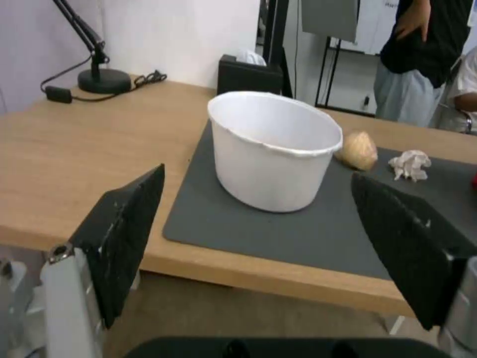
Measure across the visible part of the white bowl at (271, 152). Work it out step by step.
Physical span: about 17.7 cm
Opposite edges: (212, 136), (326, 168)
Apparent span = sqrt((326 - 212)^2 + (168 - 136)^2) = 118 px
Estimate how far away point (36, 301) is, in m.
0.072
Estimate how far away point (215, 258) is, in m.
0.311
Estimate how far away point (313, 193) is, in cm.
38.8
